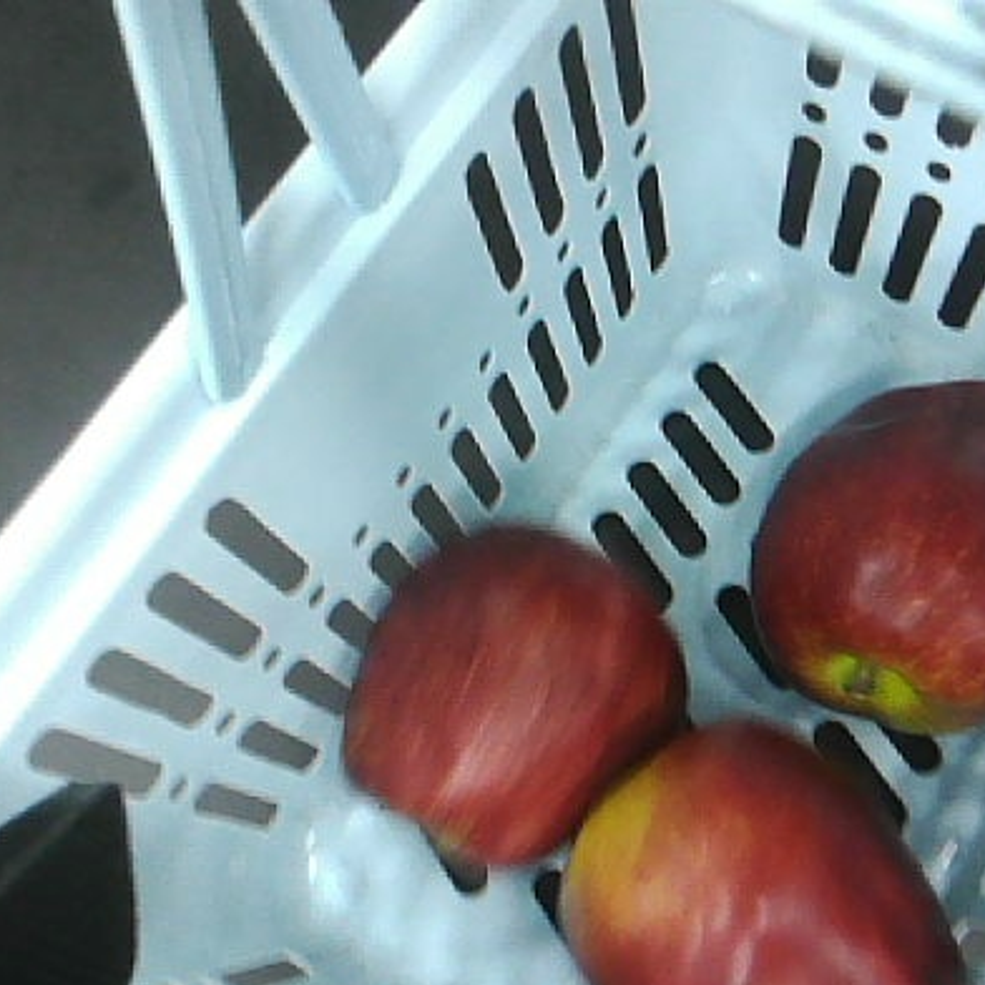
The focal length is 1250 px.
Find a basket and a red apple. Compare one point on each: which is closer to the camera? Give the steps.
Basket: at (672, 227), depth ≈ 31.2 cm
Red apple: at (521, 677), depth ≈ 27.0 cm
Depths: 27.0 < 31.2
Closer: red apple
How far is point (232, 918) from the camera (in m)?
0.279
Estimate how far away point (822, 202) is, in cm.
32.4
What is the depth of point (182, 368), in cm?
20.8
